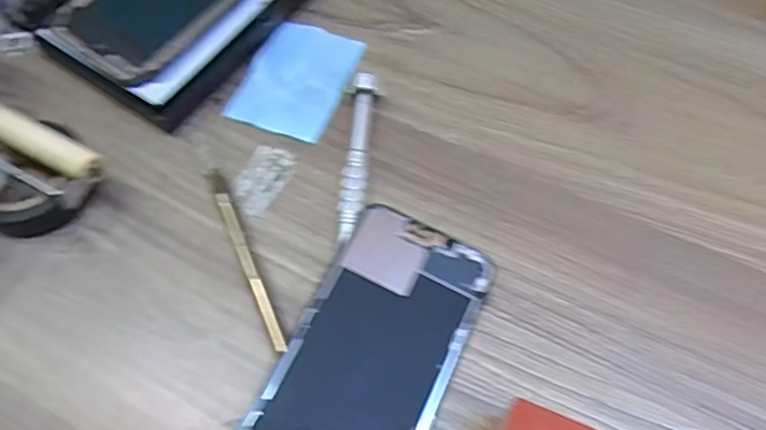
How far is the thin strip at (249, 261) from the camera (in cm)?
28.1
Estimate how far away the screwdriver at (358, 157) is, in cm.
30.2
